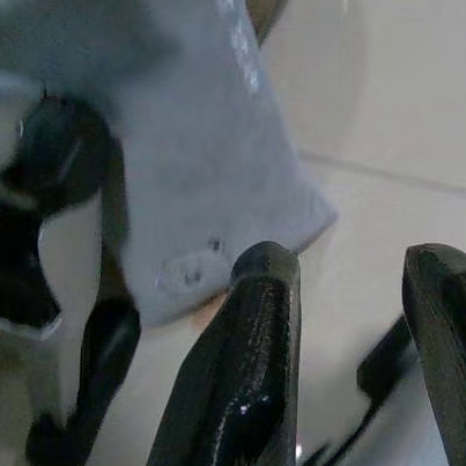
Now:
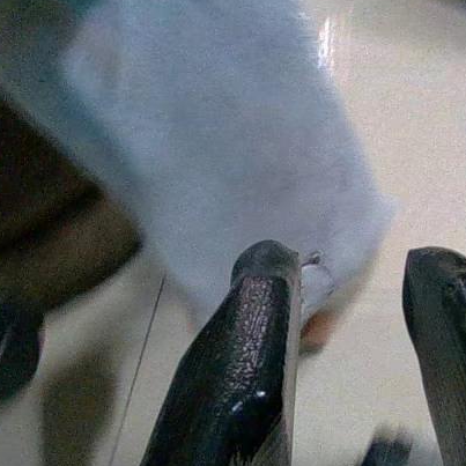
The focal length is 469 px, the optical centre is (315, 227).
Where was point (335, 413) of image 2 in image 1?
[369, 287]
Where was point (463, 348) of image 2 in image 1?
on the gripper
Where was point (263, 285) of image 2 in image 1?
on the gripper
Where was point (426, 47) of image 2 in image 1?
out of view
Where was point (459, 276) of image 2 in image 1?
on the gripper
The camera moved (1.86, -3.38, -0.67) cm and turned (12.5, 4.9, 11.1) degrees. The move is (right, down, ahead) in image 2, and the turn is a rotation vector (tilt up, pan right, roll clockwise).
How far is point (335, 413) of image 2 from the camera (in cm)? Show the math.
Match in image 1: (369, 287)
Lens distortion: small
With the camera's turn undone = (369, 287) rotated by (-12.5, -4.9, -11.1) degrees = (352, 386)
Disparity in y = 386 - 413 = -27 px
Pixels from centre = 386 - 227 = 159 px
Depth = (focal length · move down - pixels from centre · move ahead) / disparity = (469 · (-3.38) - 159 · (-0.67)) / (-27) = (-1585.22 - (-106.53)) / (-27) = -1478.69 / (-27) = 54.8 cm
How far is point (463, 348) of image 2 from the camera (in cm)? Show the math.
Match in image 1: it moves with the camera, so can't triangulate
Depth by eye ≈ 6.5 cm
